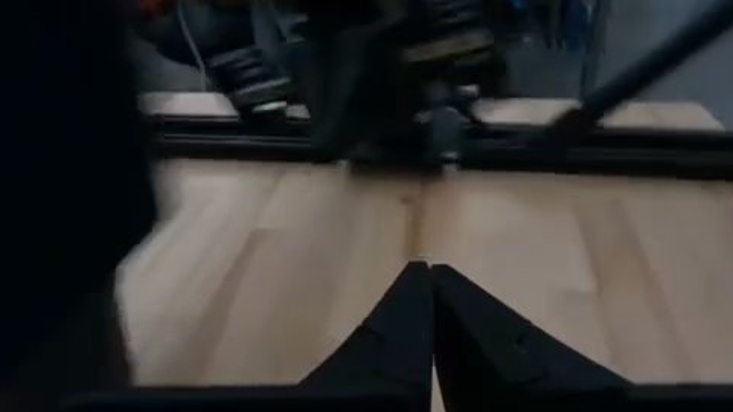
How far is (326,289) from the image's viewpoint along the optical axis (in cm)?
41.2

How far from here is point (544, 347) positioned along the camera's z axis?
67 millimetres

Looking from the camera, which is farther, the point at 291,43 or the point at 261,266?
the point at 261,266

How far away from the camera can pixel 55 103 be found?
0.126 meters

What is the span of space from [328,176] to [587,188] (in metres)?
0.281

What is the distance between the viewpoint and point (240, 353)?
14.27 inches

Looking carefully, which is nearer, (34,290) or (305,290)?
(34,290)

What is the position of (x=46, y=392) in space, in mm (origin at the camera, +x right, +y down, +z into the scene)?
(-176, 103, 276)

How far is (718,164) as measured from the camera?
1.624ft

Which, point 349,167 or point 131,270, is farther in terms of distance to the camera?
point 349,167

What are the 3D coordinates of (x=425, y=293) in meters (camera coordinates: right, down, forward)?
(0.011, 0.016, 0.088)

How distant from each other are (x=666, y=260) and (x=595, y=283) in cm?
7.4

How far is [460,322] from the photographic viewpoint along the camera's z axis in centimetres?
7.7

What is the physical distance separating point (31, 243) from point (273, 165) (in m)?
0.471

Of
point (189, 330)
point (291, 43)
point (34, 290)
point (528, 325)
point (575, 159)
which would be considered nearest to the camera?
point (528, 325)

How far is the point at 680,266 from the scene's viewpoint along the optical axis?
0.399 metres

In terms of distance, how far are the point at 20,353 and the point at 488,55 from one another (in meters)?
0.259

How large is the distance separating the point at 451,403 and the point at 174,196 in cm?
52.2

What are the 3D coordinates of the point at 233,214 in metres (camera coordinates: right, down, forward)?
(-0.137, 0.009, 0.517)

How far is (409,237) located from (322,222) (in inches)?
3.53

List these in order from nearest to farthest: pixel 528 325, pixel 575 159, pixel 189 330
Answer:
1. pixel 528 325
2. pixel 189 330
3. pixel 575 159

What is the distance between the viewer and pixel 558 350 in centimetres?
6.6

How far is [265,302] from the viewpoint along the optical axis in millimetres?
405
